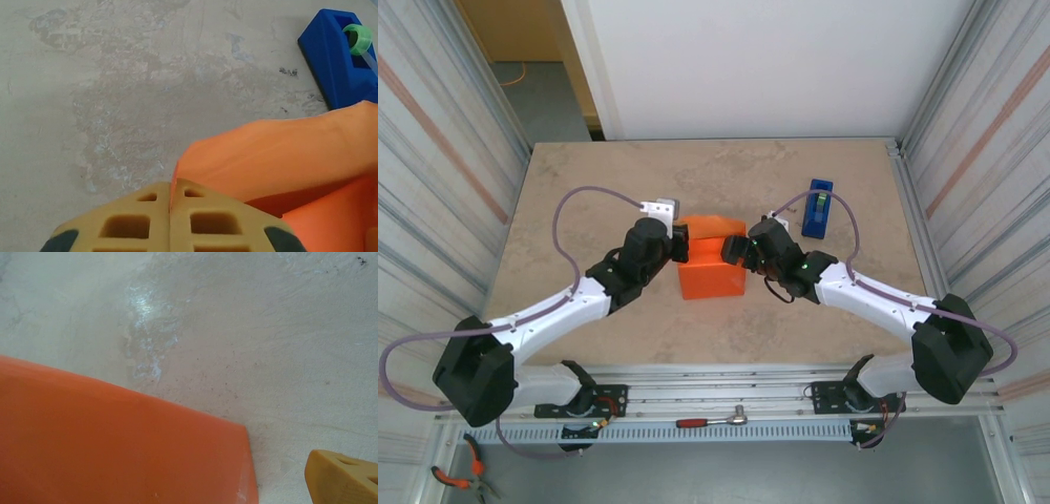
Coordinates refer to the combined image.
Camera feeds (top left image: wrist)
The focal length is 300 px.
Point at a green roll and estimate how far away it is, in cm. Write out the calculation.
Location: (356, 38)
Edge pixels: (355, 25), (365, 54)
Size in the image = sqrt((365 - 355)^2 + (54 - 25)^2) = 31 px
Real size: about 4.1 cm
Distance from the camera = focal length * real size / size in the image = 300 * 4.1 / 31 = 39.7 cm
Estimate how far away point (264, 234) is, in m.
0.061
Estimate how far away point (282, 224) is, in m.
0.065
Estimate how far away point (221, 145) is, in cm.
9.5
